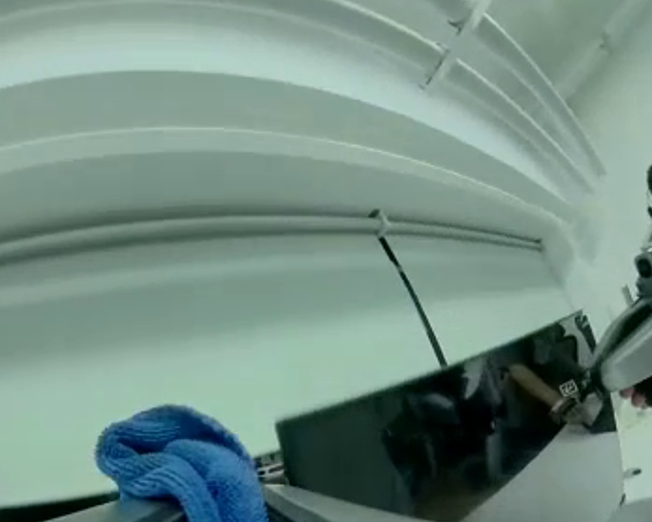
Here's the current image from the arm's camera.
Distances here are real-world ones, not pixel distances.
measured distance the spot at (179, 254) to the spot at (248, 154): 30 cm
depth at the spot at (273, 211): 86 cm
estimated depth of the spot at (12, 154): 38 cm
the spot at (162, 188) range from camera: 62 cm
the spot at (12, 154) → the spot at (158, 94) length: 38 cm
